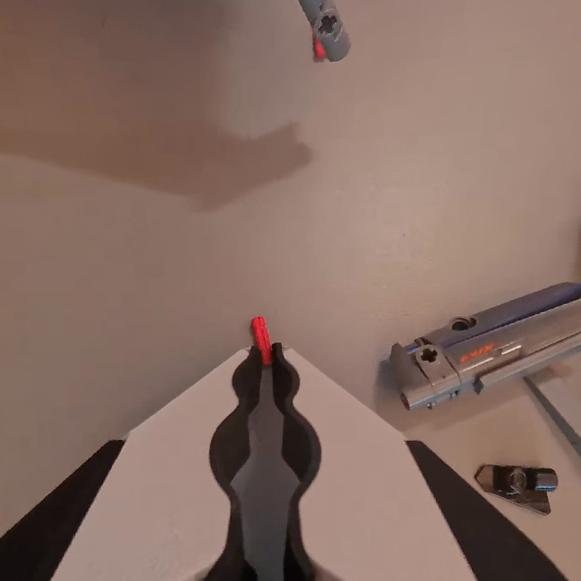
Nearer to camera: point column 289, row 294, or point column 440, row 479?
point column 440, row 479
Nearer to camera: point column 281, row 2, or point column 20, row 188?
point column 20, row 188
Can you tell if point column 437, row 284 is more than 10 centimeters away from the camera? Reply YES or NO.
YES.
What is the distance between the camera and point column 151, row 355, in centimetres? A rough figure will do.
15
